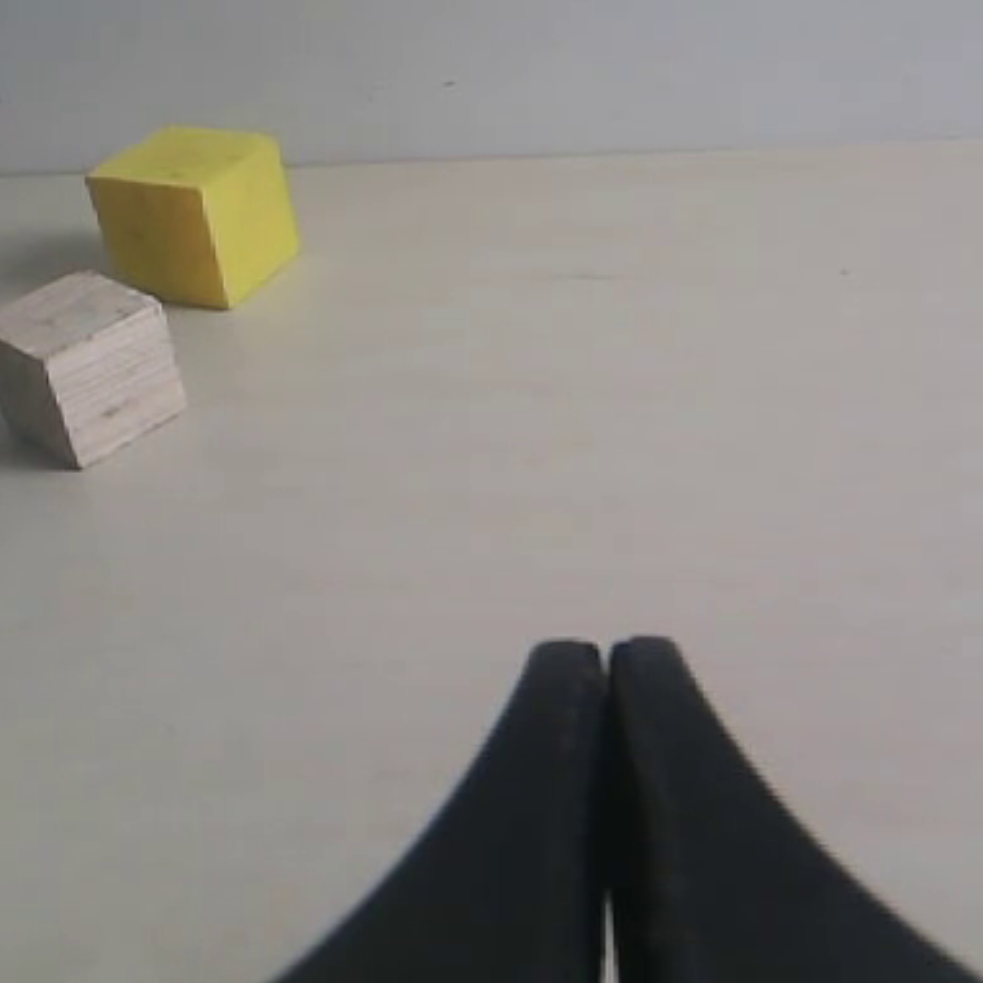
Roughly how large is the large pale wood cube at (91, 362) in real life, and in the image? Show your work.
True size ≈ 7.0 cm
Edges: (0, 407), (164, 328)
Apparent size = √((164 - 0)² + (407 - 328)²) = 182 px
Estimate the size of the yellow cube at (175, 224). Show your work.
True size ≈ 8.3 cm
Edges: (105, 245), (285, 192)
Apparent size = √((285 - 105)² + (245 - 192)²) = 188 px
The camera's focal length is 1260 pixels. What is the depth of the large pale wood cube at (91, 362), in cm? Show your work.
Depth = focal length × true size / apparent size = 1260 × 7.0 / 182 = 48.5 cm
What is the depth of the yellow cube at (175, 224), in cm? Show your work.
Depth = focal length × true size / apparent size = 1260 × 8.3 / 188 = 55.6 cm
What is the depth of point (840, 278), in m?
0.559
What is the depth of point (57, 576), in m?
0.424
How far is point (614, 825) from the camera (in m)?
0.102
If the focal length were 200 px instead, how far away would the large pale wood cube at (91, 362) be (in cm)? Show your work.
Depth = focal length × true size / apparent size = 200 × 7.0 / 182 = 7.7 cm
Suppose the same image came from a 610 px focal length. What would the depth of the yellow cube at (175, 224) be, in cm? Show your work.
Depth = focal length × true size / apparent size = 610 × 8.3 / 188 = 26.9 cm
